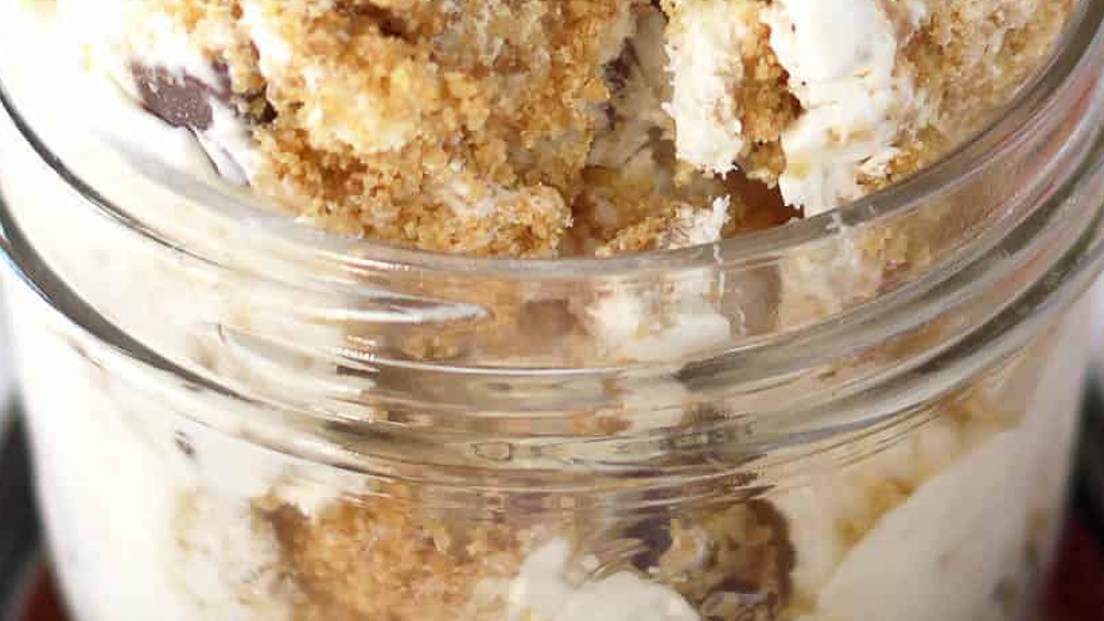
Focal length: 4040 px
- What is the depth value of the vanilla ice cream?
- 25.2 centimeters
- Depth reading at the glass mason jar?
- 25.1 centimeters
